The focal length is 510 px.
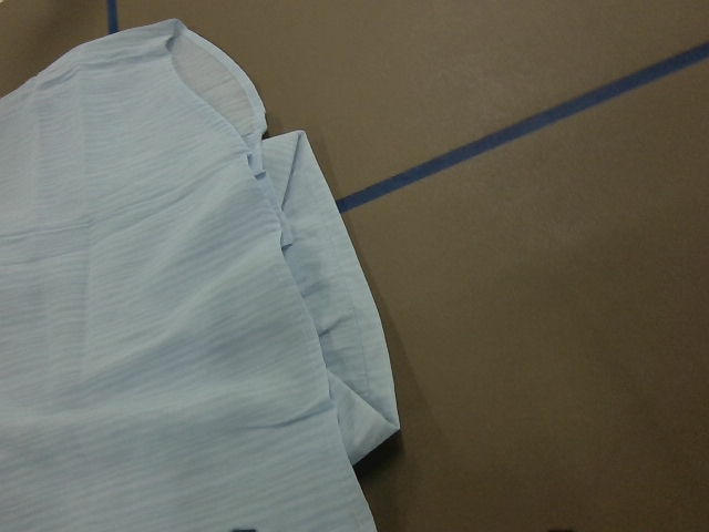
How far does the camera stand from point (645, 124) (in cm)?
27.7

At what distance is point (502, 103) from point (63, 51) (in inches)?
15.78

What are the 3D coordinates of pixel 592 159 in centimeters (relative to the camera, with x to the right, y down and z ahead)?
(12.8, -5.7, 27.8)

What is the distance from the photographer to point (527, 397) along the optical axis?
24.3 cm

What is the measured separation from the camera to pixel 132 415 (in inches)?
11.65

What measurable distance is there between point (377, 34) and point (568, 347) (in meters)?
0.247

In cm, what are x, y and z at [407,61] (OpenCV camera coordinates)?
(3.4, -13.6, 34.3)

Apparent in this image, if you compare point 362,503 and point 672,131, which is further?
point 672,131

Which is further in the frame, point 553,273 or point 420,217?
point 420,217

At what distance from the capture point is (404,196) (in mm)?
304

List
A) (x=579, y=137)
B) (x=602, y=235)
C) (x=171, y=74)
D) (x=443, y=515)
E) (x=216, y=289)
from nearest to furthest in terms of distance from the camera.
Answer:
1. (x=443, y=515)
2. (x=602, y=235)
3. (x=579, y=137)
4. (x=216, y=289)
5. (x=171, y=74)

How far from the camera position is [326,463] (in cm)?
25.7

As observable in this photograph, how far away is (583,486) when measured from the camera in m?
0.223

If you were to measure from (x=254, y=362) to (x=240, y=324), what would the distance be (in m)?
0.026

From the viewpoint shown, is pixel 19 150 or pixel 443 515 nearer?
pixel 443 515

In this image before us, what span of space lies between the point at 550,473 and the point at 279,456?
5.17 inches

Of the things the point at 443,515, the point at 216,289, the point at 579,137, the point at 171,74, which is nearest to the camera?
the point at 443,515

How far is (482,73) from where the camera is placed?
32.1cm

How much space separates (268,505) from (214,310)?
0.114 metres

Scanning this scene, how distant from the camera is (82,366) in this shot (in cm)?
31.9

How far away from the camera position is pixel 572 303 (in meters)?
0.253

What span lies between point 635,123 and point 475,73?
9.8 centimetres

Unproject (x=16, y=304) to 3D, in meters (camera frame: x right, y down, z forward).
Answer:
(-0.235, 0.028, 0.353)
